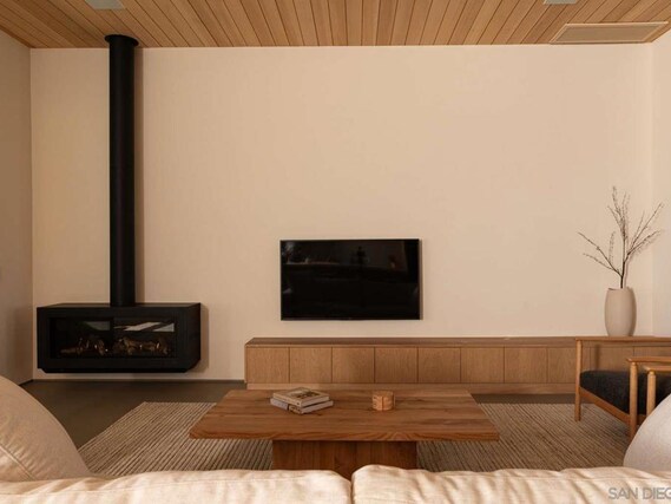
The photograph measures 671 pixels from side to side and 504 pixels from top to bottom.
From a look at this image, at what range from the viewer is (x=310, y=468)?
260 centimetres

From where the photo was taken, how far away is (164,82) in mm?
5220

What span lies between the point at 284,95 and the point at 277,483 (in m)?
4.64

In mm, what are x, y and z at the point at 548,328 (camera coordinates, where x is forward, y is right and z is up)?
(5075, 1861, -668)

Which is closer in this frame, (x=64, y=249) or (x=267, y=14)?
(x=267, y=14)

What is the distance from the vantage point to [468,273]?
16.8 ft

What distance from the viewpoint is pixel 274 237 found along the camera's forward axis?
5.19 meters

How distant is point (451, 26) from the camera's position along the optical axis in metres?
4.66

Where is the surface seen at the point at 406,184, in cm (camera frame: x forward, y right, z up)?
(514, 62, 59)

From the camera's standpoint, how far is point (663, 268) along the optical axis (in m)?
4.83

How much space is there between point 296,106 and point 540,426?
3.24m

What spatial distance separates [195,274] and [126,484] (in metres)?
4.42

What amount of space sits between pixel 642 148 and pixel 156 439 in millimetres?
4504

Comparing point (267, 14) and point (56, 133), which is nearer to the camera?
point (267, 14)

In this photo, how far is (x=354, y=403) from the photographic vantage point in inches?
119

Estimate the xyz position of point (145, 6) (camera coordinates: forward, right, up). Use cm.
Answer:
(430, -138, 178)

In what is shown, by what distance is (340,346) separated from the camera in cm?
473

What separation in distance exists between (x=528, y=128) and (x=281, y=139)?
217 cm

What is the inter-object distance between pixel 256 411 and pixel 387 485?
2134 millimetres

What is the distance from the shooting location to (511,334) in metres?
5.09
